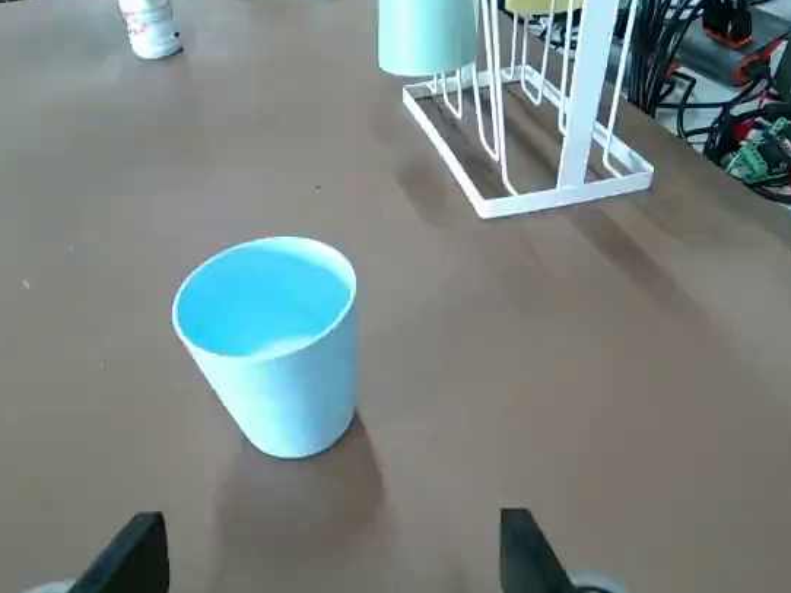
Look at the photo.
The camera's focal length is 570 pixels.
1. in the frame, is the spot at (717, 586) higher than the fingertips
no
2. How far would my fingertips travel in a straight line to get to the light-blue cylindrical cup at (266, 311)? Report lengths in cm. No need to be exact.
15 cm
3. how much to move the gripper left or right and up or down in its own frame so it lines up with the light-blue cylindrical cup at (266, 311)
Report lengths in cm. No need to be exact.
left: 4 cm and up: 4 cm
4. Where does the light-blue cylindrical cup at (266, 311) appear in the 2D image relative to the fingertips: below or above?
above
